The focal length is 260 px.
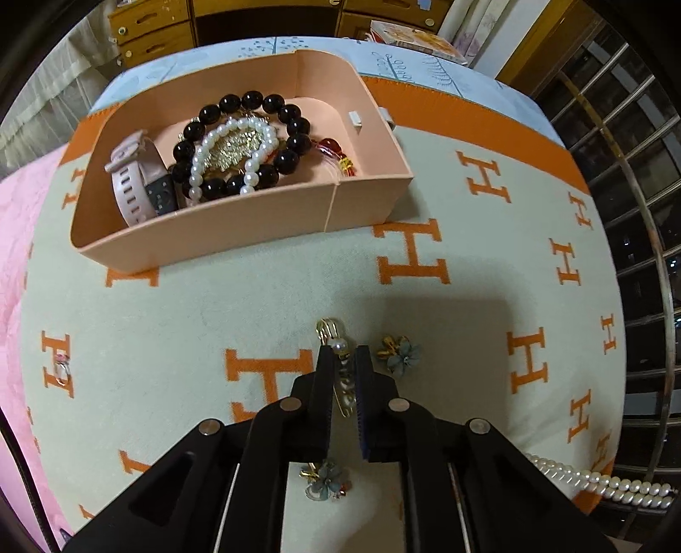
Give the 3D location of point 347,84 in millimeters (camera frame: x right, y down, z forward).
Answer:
(6, -134, 133)

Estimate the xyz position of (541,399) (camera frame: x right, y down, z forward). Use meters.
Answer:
(0.156, 0.085, 0.143)

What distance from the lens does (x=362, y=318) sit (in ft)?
0.454

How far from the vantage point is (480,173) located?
179 mm

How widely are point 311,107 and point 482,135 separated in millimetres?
165

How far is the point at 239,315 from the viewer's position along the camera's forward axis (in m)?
0.129

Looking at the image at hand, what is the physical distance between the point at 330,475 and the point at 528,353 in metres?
0.156

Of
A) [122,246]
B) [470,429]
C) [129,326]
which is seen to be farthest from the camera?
[129,326]

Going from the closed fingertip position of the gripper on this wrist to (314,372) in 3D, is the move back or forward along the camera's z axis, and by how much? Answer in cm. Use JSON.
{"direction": "back", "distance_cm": 3.5}

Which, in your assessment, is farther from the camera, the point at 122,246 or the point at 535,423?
the point at 535,423

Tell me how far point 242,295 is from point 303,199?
0.198 feet

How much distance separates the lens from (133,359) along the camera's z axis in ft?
0.370

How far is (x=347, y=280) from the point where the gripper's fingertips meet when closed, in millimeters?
41

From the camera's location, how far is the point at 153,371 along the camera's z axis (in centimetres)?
11.4

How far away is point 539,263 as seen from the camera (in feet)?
0.556

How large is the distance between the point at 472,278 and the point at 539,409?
0.400 feet

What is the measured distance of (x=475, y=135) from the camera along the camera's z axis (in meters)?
0.193

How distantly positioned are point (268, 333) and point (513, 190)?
22.8cm

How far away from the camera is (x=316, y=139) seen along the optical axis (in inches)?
6.26

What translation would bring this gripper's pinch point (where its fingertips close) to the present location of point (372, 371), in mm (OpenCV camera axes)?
(13, -3, -35)

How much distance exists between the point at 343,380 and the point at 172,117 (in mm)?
225

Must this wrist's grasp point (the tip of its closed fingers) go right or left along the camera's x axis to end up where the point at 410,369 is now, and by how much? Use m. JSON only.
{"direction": "right", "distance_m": 0.039}

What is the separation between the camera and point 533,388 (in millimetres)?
144

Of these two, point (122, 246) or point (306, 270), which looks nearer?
point (122, 246)

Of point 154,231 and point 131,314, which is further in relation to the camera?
point 131,314

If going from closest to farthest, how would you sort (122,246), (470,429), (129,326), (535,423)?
(470,429)
(122,246)
(129,326)
(535,423)

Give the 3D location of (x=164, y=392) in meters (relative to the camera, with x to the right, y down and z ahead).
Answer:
(-0.096, 0.057, 0.113)
